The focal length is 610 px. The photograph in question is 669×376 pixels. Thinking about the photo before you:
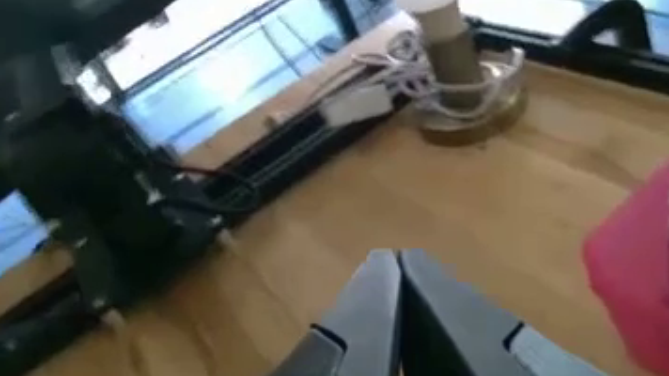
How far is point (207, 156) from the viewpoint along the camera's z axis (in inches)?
24.86

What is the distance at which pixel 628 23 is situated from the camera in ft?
1.610

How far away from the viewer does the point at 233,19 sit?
349.6 cm

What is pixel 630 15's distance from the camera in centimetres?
48.8

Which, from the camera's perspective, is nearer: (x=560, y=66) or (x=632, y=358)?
(x=632, y=358)

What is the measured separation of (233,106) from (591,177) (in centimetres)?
252.7

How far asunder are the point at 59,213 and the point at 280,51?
2.757m

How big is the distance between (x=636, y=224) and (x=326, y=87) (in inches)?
16.00

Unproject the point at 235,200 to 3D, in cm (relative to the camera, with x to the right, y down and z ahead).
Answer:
(-8.5, 1.0, 52.9)

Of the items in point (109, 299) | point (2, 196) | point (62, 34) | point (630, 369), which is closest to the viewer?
point (62, 34)

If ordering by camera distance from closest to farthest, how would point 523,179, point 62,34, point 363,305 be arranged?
point 363,305, point 62,34, point 523,179

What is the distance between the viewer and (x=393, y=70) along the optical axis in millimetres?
537

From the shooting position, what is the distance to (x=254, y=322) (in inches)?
16.77

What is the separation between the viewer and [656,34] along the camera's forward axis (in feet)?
6.485

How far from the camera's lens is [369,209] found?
472 millimetres

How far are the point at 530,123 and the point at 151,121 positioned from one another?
9.357 feet

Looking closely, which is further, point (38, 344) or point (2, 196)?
point (2, 196)

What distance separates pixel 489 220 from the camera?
40.9cm

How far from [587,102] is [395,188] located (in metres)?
0.163

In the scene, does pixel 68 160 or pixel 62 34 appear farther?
pixel 68 160

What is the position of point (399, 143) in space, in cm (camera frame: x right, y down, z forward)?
(5.6, -3.9, 52.4)

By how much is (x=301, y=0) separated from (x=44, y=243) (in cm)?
312.3

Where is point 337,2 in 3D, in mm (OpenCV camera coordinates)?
(13, -784, 2539)
